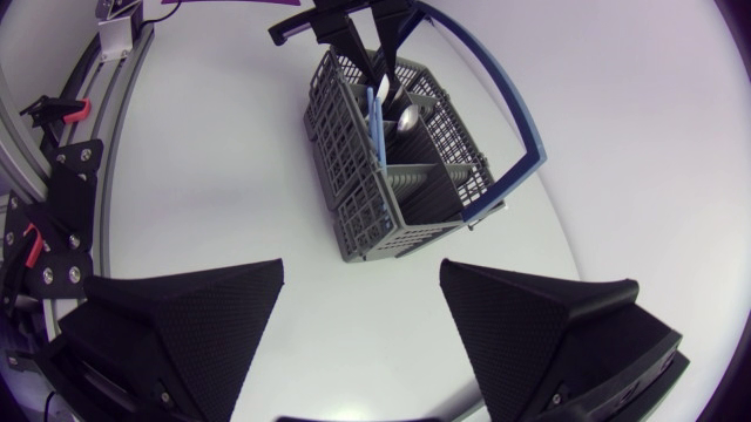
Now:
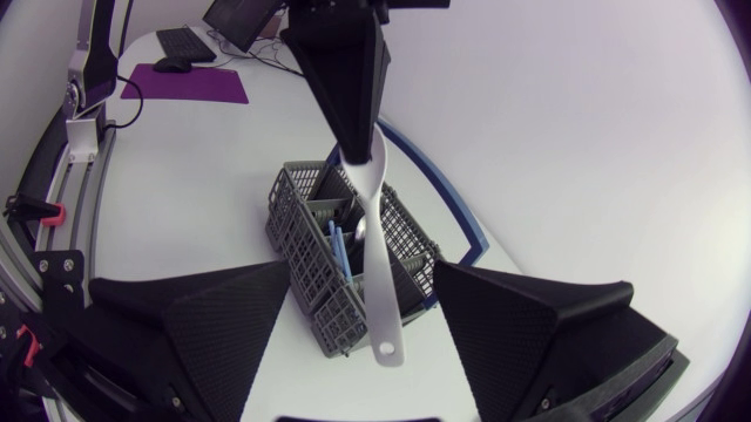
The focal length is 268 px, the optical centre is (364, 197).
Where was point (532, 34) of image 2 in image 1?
out of view
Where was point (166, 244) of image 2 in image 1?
[193, 127]
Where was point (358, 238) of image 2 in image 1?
[400, 130]
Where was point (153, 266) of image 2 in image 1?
[175, 148]
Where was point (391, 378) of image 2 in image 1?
[409, 298]
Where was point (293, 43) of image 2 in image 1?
moved
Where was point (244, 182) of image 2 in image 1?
[287, 72]
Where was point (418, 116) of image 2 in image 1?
[480, 41]
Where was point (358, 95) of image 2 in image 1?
moved
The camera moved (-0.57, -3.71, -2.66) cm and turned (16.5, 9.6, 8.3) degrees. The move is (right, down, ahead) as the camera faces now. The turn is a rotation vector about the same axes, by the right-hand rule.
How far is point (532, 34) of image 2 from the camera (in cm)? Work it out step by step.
Same point in image 1: out of view, so can't triangulate
Depth ≈ 57.1 cm
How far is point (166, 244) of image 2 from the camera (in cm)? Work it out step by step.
Same point in image 1: (193, 127)
Lens distortion: too large to triangulate
Depth ≈ 26.6 cm
